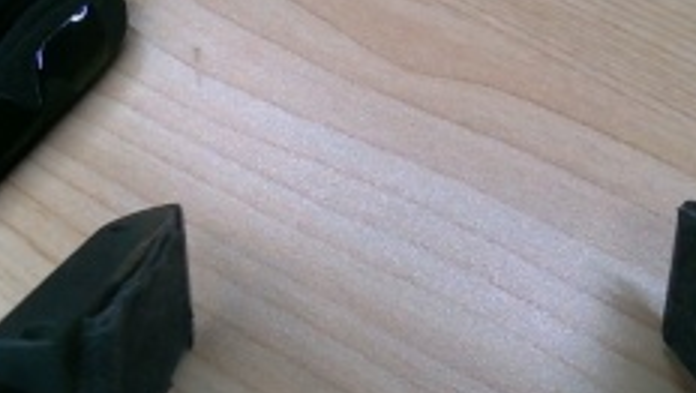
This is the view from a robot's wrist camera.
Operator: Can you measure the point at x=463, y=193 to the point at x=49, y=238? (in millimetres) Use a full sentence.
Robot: In the real scene, the point at x=463, y=193 and the point at x=49, y=238 are separated by 72 millimetres, point to point.
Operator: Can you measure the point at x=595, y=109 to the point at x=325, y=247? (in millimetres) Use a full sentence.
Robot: In the real scene, the point at x=595, y=109 and the point at x=325, y=247 are separated by 58 millimetres, point to point.
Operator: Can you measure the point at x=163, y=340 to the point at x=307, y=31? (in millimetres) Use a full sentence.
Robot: In the real scene, the point at x=163, y=340 and the point at x=307, y=31 are separated by 76 millimetres, point to point.
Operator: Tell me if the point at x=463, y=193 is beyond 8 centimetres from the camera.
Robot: yes
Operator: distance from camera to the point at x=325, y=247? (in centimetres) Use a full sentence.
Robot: From where the picture was taken, the point at x=325, y=247 is about 11.2 centimetres away.
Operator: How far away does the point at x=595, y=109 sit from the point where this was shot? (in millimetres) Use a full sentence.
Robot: The distance between the lens and the point at x=595, y=109 is 123 millimetres.
